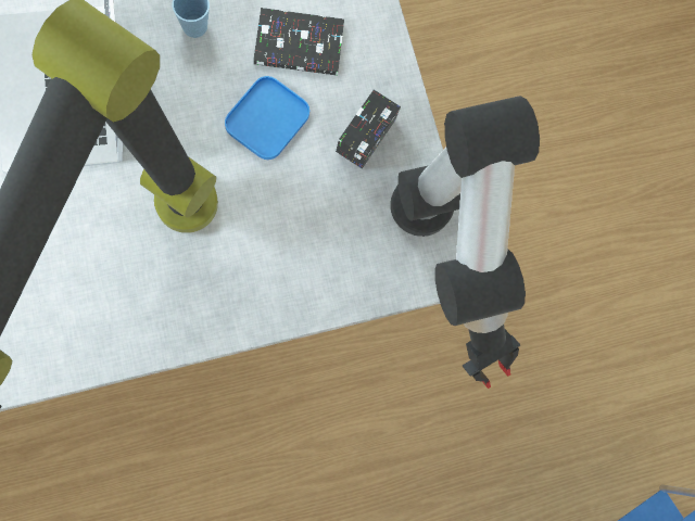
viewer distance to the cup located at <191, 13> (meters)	1.6
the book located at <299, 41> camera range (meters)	1.6
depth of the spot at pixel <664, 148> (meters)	2.7
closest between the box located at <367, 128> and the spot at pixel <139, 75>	spot at pixel <139, 75>
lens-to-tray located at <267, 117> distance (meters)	1.6
